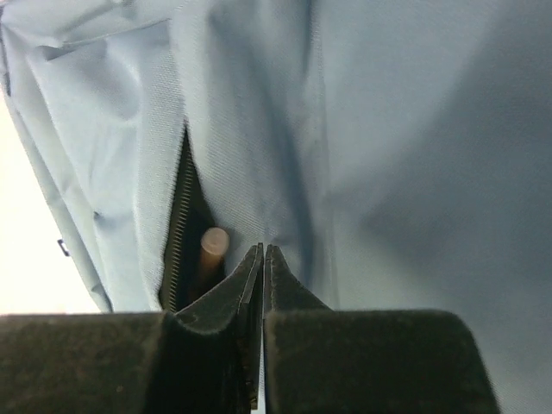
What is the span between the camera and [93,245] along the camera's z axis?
0.856ft

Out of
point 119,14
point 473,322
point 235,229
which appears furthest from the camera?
point 119,14

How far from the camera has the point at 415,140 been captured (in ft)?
0.39

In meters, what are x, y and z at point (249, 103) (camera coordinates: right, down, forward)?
(-0.011, -0.042, 0.133)

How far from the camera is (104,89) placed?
17.8cm

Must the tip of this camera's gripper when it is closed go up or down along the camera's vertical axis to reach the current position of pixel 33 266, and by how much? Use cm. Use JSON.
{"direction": "down", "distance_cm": 7.3}

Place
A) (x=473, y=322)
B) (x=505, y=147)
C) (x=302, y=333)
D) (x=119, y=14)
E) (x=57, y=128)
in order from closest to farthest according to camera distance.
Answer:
(x=302, y=333) < (x=505, y=147) < (x=473, y=322) < (x=119, y=14) < (x=57, y=128)

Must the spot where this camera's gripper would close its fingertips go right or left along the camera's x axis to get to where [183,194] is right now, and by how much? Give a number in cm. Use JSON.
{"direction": "left", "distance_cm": 3.3}

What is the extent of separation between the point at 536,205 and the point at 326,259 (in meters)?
0.08

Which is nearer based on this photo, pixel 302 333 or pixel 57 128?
pixel 302 333

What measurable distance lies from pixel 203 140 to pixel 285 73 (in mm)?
42

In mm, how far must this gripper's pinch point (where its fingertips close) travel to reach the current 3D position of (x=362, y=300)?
50

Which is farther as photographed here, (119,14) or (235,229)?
(119,14)

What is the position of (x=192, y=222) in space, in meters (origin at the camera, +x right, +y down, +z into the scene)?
(-0.036, 0.006, 0.141)

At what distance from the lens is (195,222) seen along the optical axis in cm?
14.2

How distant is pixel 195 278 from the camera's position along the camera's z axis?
146 mm

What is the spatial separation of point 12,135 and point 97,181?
24.5 centimetres

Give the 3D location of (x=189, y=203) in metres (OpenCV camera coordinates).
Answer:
(-0.036, -0.003, 0.138)

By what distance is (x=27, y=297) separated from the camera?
592mm

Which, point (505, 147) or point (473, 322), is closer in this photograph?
point (505, 147)

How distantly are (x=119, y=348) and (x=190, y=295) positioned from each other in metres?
0.12

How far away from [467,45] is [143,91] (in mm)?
121

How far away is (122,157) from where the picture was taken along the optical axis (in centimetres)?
18.7

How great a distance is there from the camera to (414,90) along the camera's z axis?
11.3 cm

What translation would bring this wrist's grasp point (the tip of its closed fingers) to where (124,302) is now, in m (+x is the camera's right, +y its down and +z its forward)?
(-0.101, 0.045, 0.085)

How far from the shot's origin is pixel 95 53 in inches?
7.20

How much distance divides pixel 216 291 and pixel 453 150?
8.7cm
